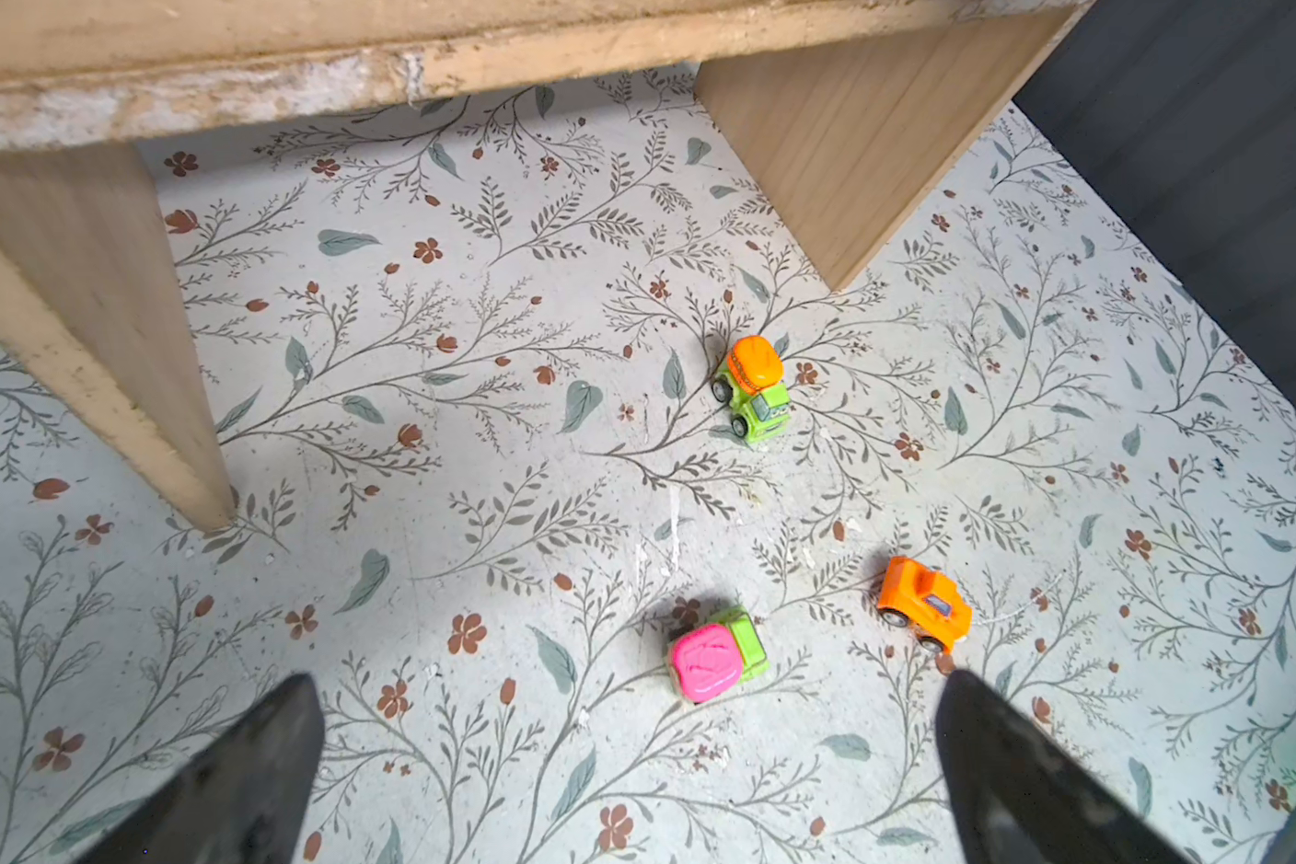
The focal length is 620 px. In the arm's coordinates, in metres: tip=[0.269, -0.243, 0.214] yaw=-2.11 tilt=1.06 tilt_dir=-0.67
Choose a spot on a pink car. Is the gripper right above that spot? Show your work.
Pink car: pixel (717, 654)
Going straight down, the gripper lands at: (510, 761)
Error right in the picture ~ 0.083 m
Error up in the picture ~ 0.035 m
Picture right, in the arm's axes = (cos(yaw), sin(yaw)) = (cos(-2.11), sin(-2.11)) = (-0.513, -0.858)
Picture up, in the arm's axes = (-sin(yaw), cos(yaw)) = (0.858, -0.513)
Move = error right * picture right + error up * picture up = 0.083 * (-0.513, -0.858) + 0.035 * (0.858, -0.513) = (-0.013, -0.089) m
New position = tip + move = (0.269, -0.243) + (-0.013, -0.089) = (0.256, -0.332) m
Distance to move = sqrt((-0.013)**2 + (-0.089)**2) = 0.090 m
Lined up (within 0.02 m)? 0.090 >= 0.02, so no
